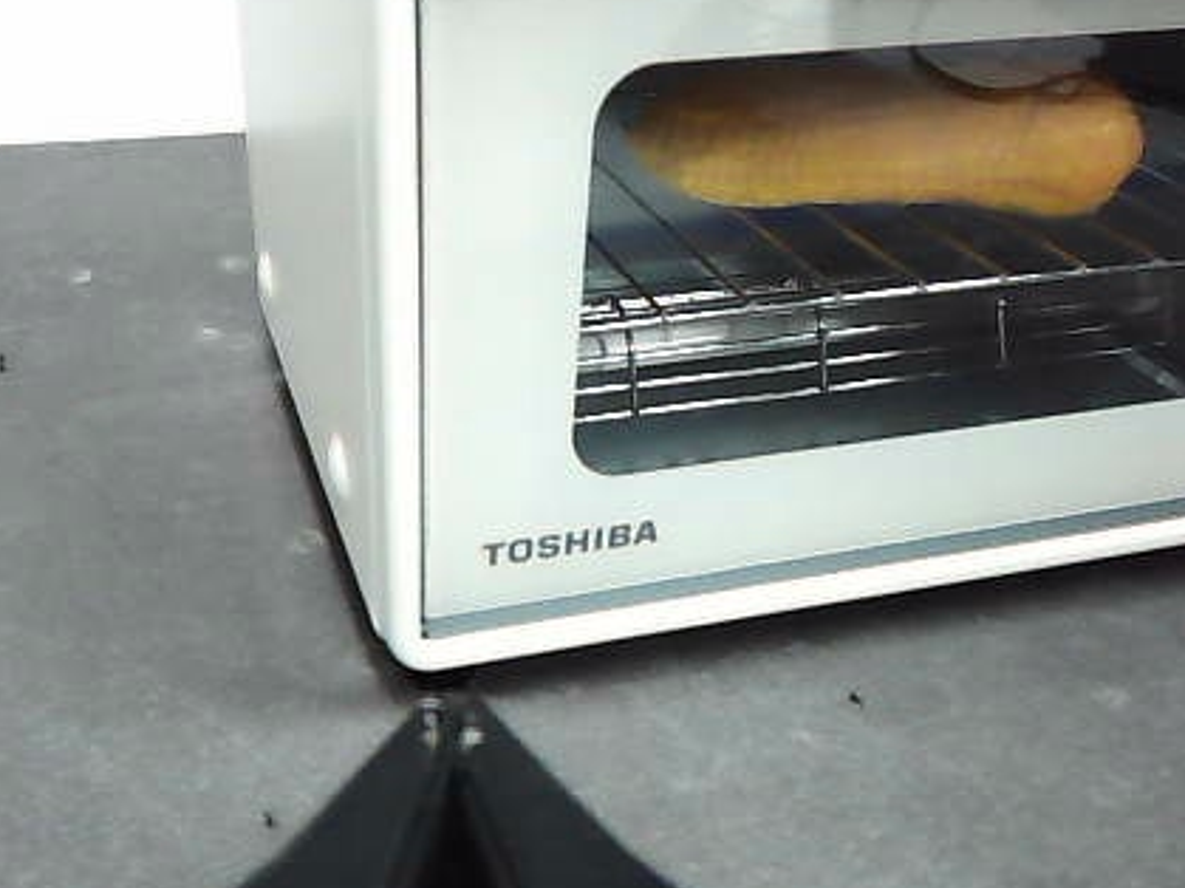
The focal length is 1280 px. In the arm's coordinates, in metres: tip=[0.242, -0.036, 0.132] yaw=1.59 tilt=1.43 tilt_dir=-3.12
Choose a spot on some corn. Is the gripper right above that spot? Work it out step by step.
Corn: pixel (883, 137)
Spot straight below the gripper: below the picture
Error right in the picture ≈ 0.110 m
Error up in the picture ≈ 0.239 m
Picture right, in the arm's axes = (cos(yaw), sin(yaw)) = (cos(1.59), sin(1.59)) = (-0.019, 1.000)
Picture up, in the arm's axes = (-sin(yaw), cos(yaw)) = (-1.000, -0.019)
Move = error right × picture right + error up × picture up = 0.110 × (-0.019, 1.000) + 0.239 × (-1.000, -0.019) = (-0.241, 0.105) m
New position = tip + move = (0.242, -0.036) + (-0.241, 0.105) = (0.001, 0.069) m
Length of the move = √((-0.241)² + 0.105²) = 0.263 m
Lined up (within 0.02 m)? 0.263 ≥ 0.02, so no
